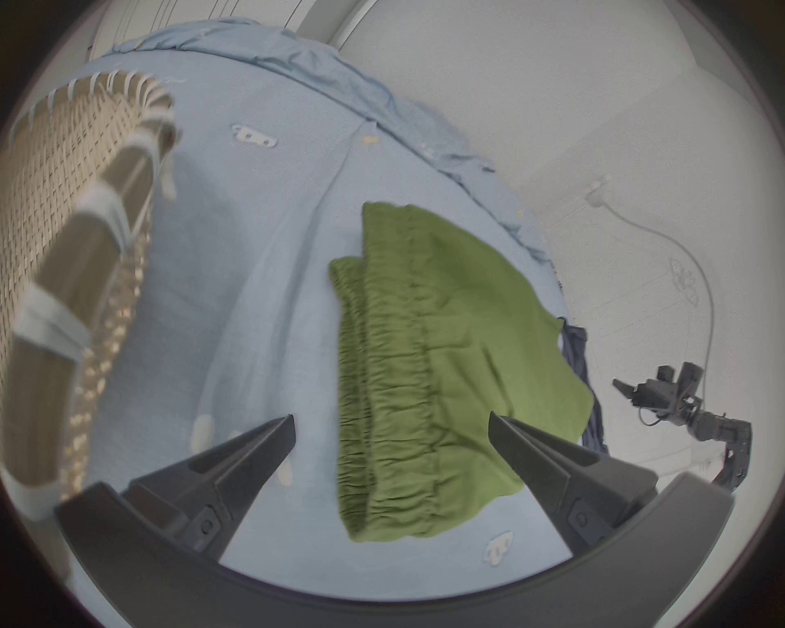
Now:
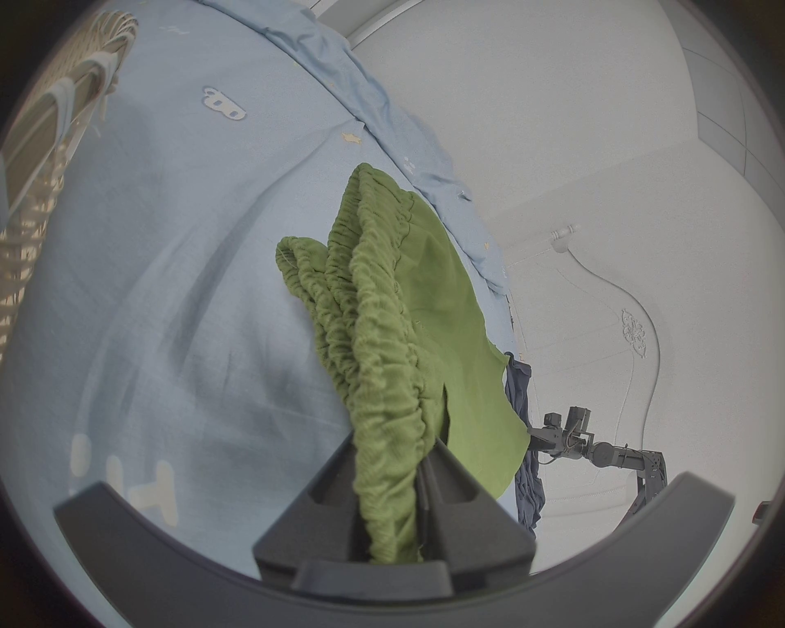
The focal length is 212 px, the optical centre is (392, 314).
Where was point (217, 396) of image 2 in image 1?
[317, 368]
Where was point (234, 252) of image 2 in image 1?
[307, 256]
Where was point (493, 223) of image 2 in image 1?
[523, 189]
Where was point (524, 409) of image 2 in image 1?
[584, 372]
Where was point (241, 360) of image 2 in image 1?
[331, 338]
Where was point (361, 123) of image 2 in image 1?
[373, 122]
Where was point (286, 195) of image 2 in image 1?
[333, 203]
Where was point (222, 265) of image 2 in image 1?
[301, 267]
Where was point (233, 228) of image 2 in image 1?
[301, 238]
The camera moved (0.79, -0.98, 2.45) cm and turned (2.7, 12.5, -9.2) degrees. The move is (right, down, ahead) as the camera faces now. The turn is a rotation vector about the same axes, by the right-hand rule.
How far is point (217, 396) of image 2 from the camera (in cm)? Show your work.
In image 1: (317, 368)
Lens distortion: too large to triangulate
Estimated depth ≈ 7.2 cm
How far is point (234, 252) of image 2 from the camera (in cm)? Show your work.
In image 1: (307, 256)
Lens distortion: too large to triangulate
Estimated depth ≈ 9.6 cm
